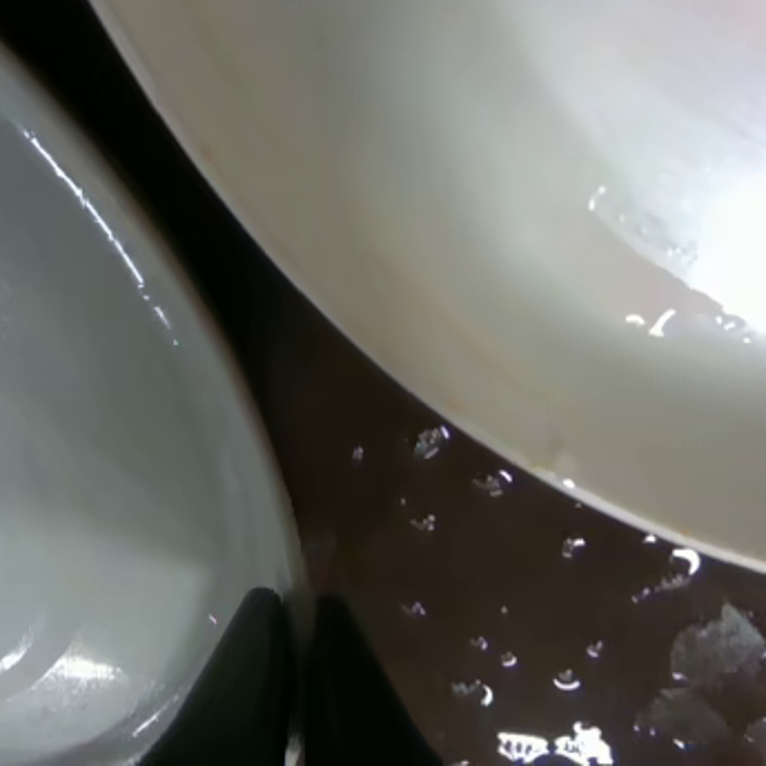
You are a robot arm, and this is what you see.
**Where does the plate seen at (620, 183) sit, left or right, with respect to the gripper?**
right

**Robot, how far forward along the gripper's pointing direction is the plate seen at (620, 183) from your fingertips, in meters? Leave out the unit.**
0.007

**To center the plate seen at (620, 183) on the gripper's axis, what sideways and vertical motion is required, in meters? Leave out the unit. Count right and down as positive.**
[0.035, -0.056]

